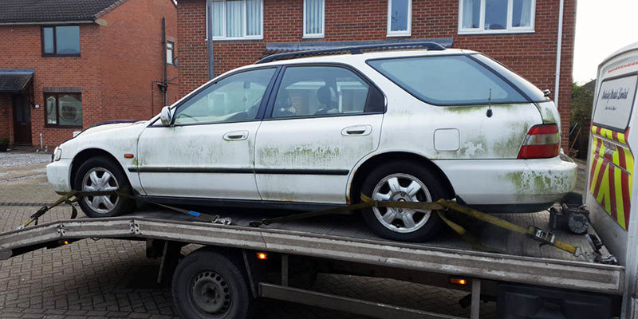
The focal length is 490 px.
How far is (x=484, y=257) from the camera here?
10.1 ft

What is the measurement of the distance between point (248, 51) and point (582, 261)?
1262 centimetres

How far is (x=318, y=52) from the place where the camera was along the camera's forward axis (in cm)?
436

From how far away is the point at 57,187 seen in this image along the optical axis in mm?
4801

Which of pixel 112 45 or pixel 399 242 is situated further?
pixel 112 45

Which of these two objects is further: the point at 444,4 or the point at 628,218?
the point at 444,4

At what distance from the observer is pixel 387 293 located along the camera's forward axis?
509 centimetres

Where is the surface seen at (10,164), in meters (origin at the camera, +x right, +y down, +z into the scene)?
(-10.40, 0.17, 16.59)

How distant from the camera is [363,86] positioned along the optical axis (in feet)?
12.5

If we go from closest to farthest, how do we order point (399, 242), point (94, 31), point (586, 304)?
point (586, 304)
point (399, 242)
point (94, 31)

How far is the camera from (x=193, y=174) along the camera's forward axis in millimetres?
4262

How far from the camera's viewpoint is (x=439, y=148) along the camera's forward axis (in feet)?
11.2

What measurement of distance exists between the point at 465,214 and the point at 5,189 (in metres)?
11.5

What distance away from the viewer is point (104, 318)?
4.44 metres

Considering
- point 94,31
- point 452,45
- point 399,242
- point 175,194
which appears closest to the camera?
point 399,242

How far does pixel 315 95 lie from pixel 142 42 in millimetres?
22120

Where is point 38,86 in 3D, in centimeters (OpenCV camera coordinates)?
(-1220, -318, 2141)

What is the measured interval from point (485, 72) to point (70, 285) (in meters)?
4.72

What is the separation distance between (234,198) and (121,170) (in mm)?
1243

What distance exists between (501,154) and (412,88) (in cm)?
80

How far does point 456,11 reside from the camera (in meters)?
12.6

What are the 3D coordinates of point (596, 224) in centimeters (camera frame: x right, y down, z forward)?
(218, 51, 387)

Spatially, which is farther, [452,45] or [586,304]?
[452,45]
